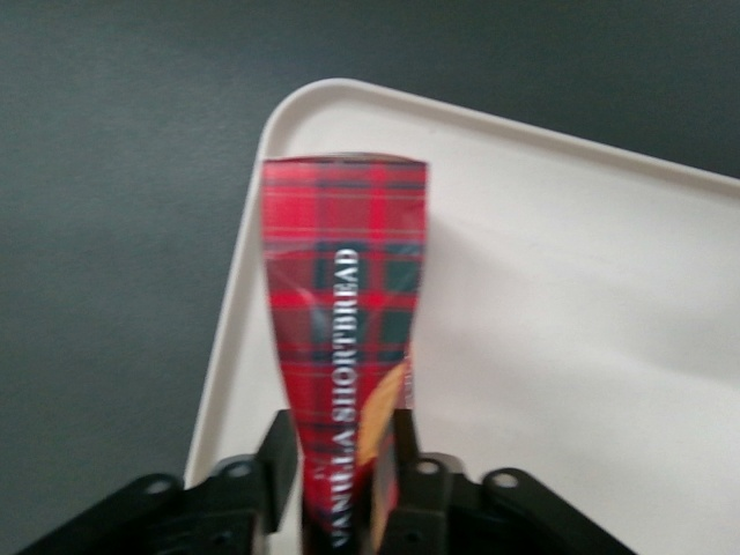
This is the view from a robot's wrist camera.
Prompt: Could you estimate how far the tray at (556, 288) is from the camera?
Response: 0.209 m

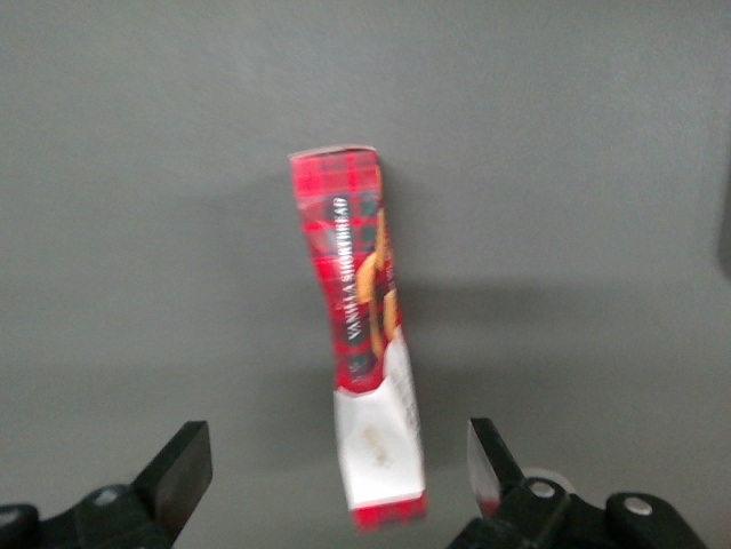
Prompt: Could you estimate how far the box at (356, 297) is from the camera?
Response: 0.223 m

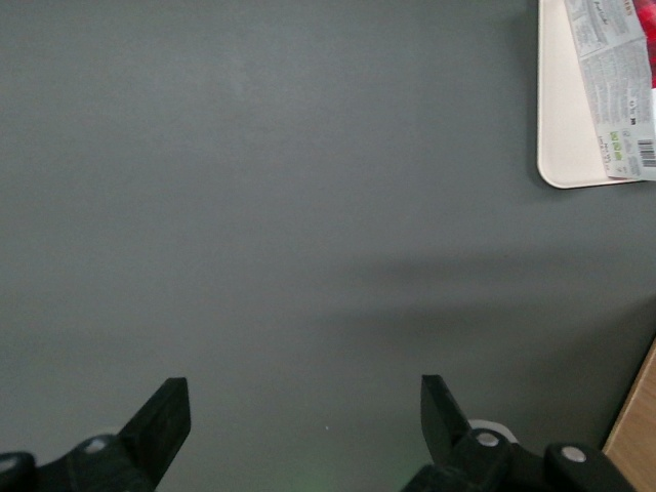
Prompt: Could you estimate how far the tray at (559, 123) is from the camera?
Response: 0.464 m

